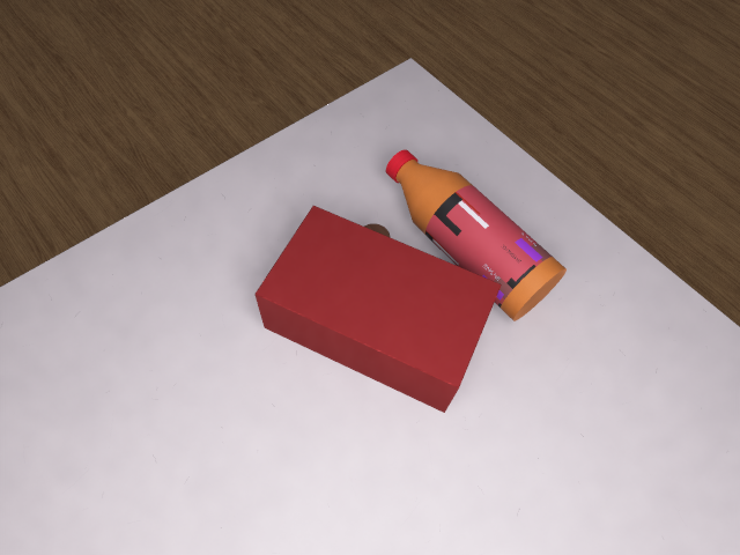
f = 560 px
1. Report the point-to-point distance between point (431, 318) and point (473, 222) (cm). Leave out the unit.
10.2
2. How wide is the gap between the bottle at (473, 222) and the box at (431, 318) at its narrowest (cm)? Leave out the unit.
0.7
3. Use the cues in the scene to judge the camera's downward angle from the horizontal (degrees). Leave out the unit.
61
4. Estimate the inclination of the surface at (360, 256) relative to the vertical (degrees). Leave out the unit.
90
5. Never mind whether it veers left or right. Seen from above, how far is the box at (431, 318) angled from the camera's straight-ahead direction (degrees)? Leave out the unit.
69
